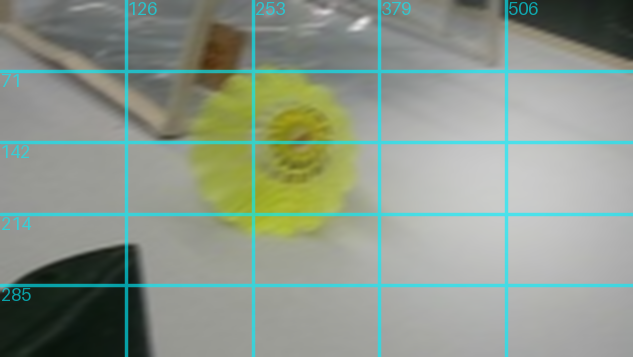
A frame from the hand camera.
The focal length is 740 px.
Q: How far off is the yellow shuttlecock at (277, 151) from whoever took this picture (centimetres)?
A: 30 centimeters
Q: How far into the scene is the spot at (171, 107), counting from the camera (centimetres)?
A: 37 centimeters
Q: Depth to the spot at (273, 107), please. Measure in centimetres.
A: 30 centimeters
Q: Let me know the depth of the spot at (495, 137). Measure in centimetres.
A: 40 centimeters
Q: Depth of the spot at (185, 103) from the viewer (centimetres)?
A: 37 centimeters
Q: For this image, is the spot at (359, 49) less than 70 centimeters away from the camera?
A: yes
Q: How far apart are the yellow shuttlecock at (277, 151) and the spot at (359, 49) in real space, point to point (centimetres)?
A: 24 centimeters
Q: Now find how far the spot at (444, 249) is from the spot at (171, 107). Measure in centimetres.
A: 16 centimeters
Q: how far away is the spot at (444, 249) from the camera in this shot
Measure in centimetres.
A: 29 centimeters
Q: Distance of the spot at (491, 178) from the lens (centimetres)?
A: 35 centimeters
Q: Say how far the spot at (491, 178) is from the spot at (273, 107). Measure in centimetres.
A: 12 centimeters
